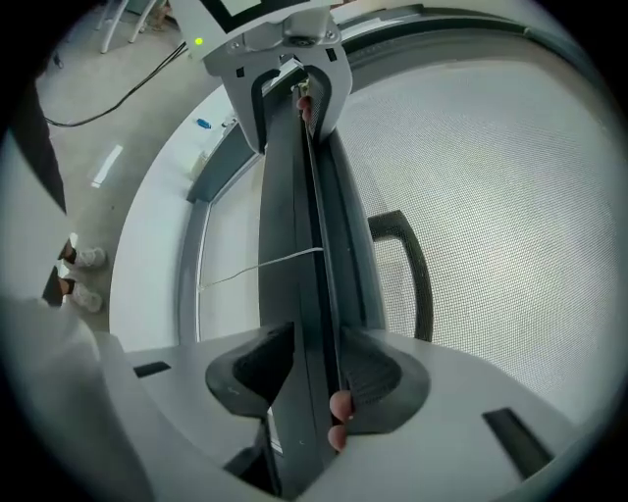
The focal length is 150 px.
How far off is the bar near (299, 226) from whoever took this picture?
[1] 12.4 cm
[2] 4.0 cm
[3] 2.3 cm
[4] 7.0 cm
[1]
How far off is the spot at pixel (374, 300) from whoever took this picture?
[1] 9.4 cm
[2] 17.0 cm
[1]
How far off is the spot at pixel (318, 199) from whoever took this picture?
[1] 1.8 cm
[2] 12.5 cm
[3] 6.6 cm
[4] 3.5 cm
[2]
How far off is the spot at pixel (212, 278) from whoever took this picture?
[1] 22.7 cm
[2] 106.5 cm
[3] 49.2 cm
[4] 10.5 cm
[3]
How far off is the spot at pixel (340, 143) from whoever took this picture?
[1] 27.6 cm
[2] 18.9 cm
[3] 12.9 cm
[3]
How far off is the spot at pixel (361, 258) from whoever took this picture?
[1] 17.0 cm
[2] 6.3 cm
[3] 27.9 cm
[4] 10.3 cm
[4]
